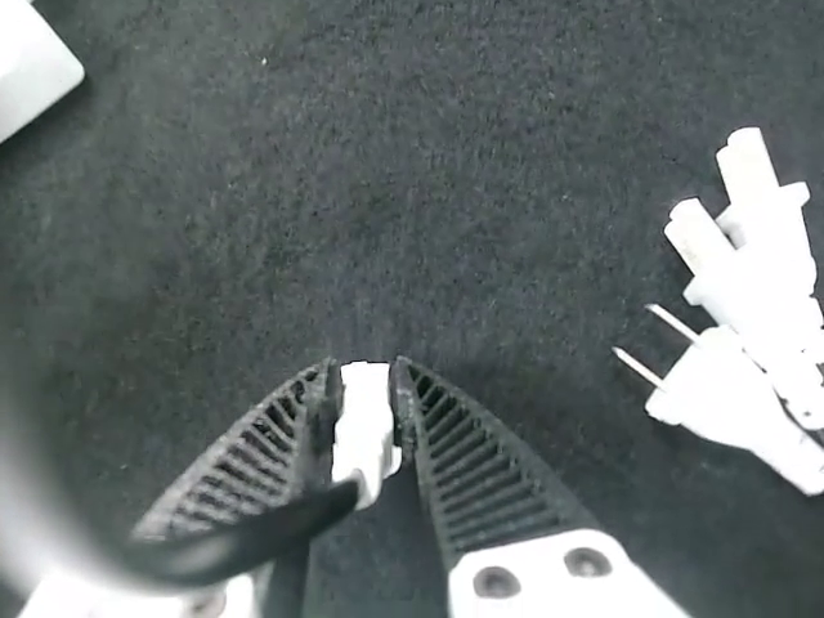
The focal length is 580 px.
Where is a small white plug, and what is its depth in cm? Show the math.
Pixel: (365, 425)
Edges: (335, 434), (393, 437)
Size in pixels = √((393 - 335)² + (437 - 434)²) = 58 px
Real size ≈ 1.2 cm
Depth = focal length × real size / size in pixels = 580 × 1.2 / 58 = 12.0 cm
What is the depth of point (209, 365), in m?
0.145
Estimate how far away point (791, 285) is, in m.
0.127
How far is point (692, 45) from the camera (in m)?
0.149
